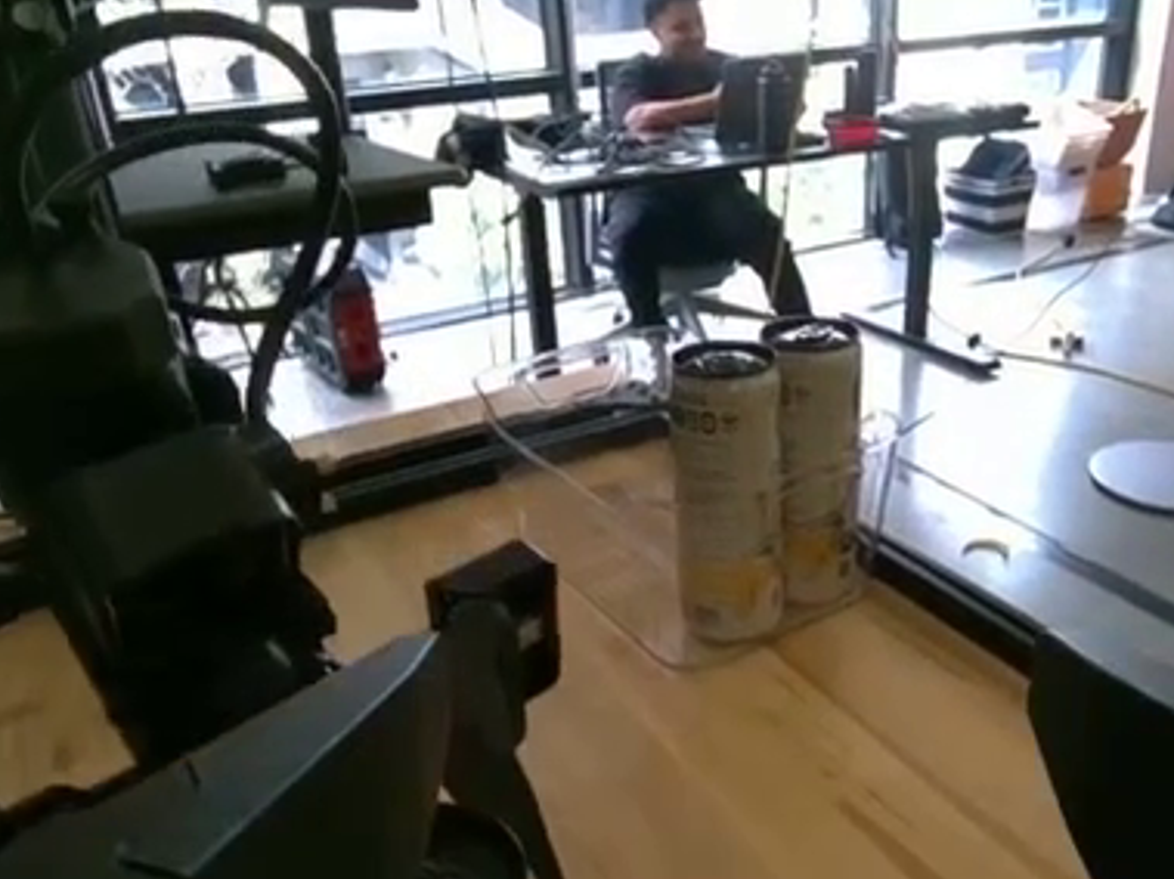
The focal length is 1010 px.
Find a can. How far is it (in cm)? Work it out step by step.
Pixel: (723, 410)
Edges: (724, 344), (728, 641)
Span in the image = sqrt((728 - 724)^2 + (641 - 344)^2) = 297 px
Real span: about 15.9 cm
Distance = focal length * real span / span in the image = 1010 * 15.9 / 297 = 54.1 cm
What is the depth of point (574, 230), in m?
3.320
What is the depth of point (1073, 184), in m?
4.812
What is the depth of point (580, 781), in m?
0.468
